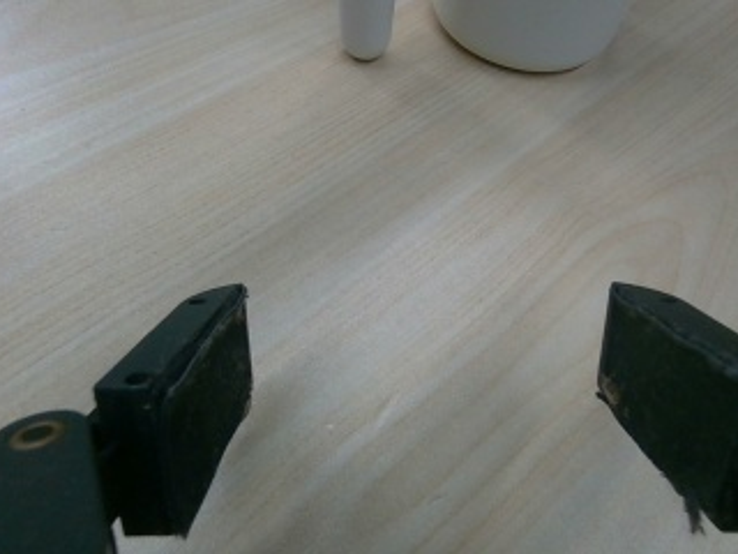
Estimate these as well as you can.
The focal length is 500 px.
The distance between the lens and pixel (x=386, y=361) is 12.1 cm.
The estimated depth of pixel (x=289, y=259) from the camera is 13.4 cm.
Relative to the camera, pixel (x=296, y=497) sits at a depth of 10.5 cm.
The distance between the lens and pixel (x=536, y=24) is 16.2 cm.
The camera is separated from pixel (x=383, y=169) by 15.1 cm.
